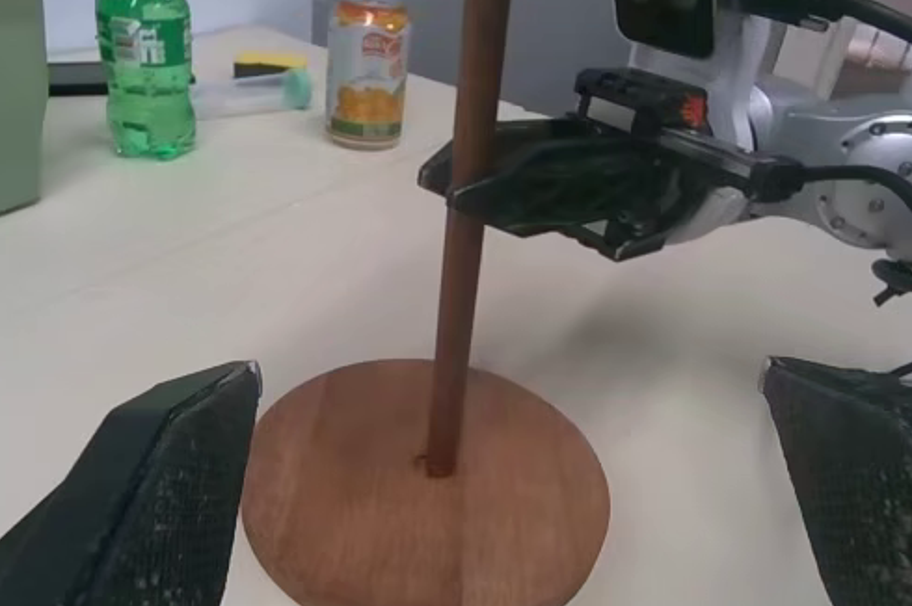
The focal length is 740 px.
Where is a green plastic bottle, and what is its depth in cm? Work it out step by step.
Location: (144, 43)
Opposite edges: (98, 37), (191, 33)
Apparent size = √((191 - 98)² + (37 - 33)²) = 93 px
Physical size ≈ 5.8 cm
Depth = focal length × physical size / apparent size = 740 × 5.8 / 93 = 46.2 cm
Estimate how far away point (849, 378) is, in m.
0.088
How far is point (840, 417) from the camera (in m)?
0.084
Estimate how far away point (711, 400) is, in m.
0.353
